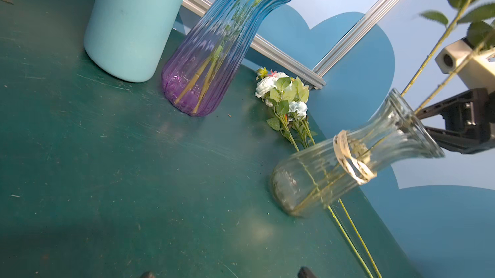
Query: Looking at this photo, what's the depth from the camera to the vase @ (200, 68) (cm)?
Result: 31.0
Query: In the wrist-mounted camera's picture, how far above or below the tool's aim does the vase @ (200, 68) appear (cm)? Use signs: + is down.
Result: -3.5
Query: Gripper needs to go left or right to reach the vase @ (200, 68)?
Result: left
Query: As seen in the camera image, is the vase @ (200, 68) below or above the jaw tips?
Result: above
